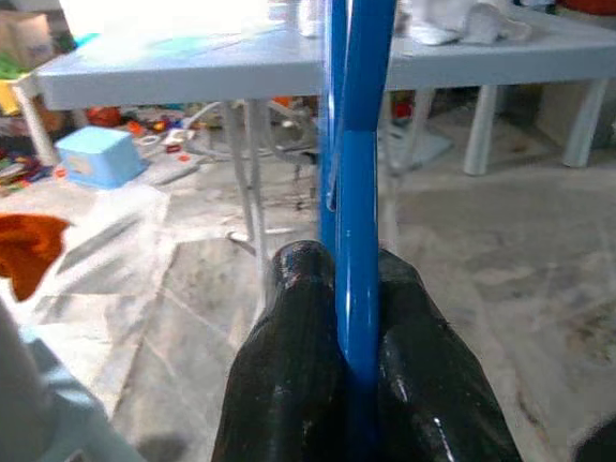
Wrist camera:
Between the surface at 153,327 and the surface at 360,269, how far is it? about 115.5 cm
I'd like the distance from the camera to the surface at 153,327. about 112.2 cm
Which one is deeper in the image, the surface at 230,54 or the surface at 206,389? the surface at 206,389
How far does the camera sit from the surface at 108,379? about 100.3 cm
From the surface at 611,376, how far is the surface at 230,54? about 101.3 cm
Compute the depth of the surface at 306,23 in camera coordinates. about 60.8 cm
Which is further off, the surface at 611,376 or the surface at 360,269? the surface at 611,376
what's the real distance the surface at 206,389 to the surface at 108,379 about 23.5 cm
